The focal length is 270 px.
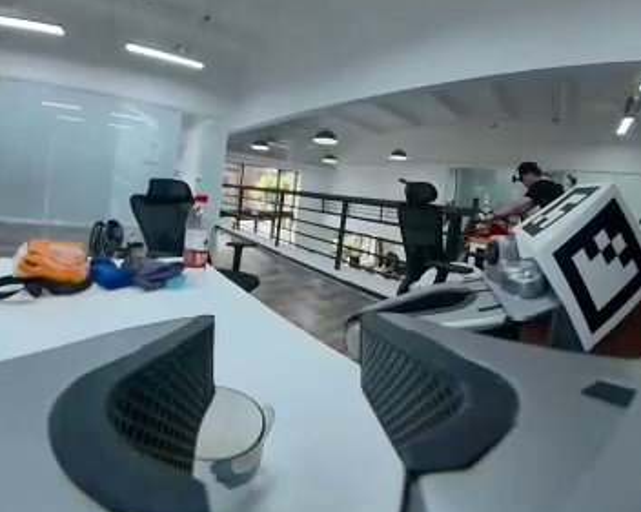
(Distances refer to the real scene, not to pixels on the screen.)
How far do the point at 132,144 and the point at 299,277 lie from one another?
12.583ft

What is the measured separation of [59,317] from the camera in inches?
15.37

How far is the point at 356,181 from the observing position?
5.335 metres

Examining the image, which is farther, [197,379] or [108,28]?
[108,28]

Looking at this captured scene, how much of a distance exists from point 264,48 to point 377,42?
2.666 m

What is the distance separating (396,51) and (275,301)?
2.936 m

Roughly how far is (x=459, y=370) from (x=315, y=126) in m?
5.710

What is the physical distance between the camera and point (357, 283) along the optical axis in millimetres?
3200

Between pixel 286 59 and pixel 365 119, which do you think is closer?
pixel 286 59

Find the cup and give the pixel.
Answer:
[237, 432]

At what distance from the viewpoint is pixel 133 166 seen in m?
4.106

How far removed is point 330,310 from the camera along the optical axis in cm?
263.8

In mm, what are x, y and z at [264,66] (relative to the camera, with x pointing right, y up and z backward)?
(-978, 3396, -4108)

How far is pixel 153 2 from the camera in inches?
102.85

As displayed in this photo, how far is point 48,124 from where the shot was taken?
2.866m

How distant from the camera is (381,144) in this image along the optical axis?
523.6 cm

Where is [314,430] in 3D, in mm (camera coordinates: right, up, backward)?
(-4, -213, -324)

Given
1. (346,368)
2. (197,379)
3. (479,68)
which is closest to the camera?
(197,379)
